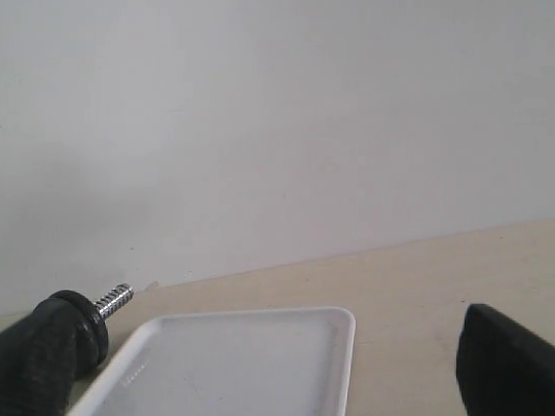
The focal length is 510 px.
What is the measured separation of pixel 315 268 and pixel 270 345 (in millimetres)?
172

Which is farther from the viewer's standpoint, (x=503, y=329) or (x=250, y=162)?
(x=250, y=162)

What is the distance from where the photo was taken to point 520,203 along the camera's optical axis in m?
0.679

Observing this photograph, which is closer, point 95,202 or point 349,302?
point 349,302

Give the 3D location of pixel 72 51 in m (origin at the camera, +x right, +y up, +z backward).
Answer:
(-0.249, 0.190, -0.614)

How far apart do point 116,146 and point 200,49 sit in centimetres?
16.6

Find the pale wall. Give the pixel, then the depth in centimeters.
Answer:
[275, 109], 63.6 centimeters

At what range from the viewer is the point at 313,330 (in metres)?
0.550

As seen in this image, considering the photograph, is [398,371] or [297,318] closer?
[398,371]

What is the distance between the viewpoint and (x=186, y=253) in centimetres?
70.7

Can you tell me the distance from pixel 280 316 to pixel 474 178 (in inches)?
12.35

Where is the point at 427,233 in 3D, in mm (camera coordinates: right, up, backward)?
(204, -35, -695)

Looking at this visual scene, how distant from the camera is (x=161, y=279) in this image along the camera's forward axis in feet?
2.367

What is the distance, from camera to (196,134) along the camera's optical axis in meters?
0.647

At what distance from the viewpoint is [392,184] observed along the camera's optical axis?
670mm

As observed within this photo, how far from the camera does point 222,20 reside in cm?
59.9

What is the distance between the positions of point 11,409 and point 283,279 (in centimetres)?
58.8

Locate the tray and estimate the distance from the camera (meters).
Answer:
[224,381], 0.499 meters

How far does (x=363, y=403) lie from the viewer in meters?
0.435
